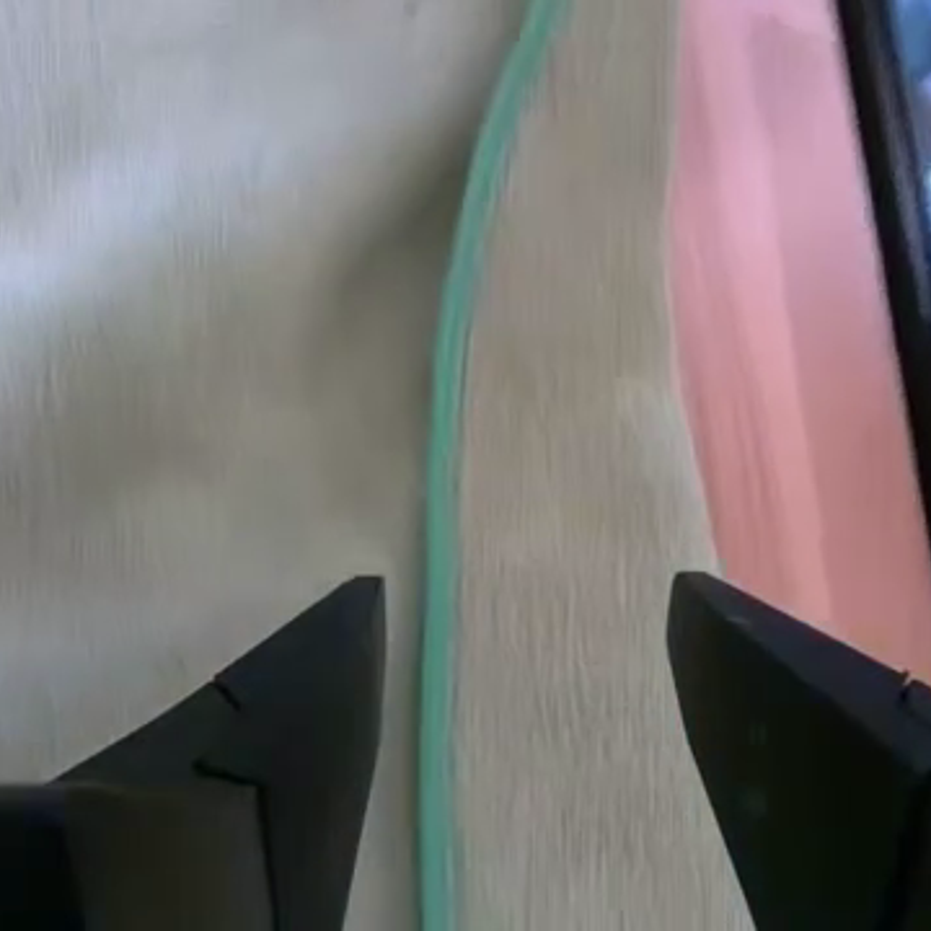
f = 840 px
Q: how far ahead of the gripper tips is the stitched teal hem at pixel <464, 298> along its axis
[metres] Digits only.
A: 0.068
